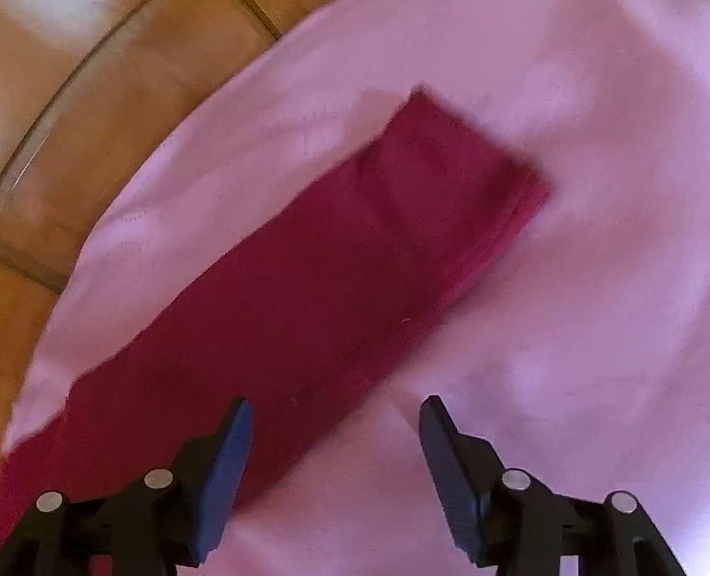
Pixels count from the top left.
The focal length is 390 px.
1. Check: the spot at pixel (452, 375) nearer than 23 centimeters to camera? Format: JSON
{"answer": true}
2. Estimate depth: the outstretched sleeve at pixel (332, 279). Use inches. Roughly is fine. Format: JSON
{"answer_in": 8}
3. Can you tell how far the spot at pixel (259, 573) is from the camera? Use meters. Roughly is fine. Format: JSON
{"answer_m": 0.15}
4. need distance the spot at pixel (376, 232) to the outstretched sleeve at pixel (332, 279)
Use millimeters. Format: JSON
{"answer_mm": 32}
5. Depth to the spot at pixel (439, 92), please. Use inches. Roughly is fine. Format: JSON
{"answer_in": 9}
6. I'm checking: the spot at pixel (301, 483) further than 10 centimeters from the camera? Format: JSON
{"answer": true}
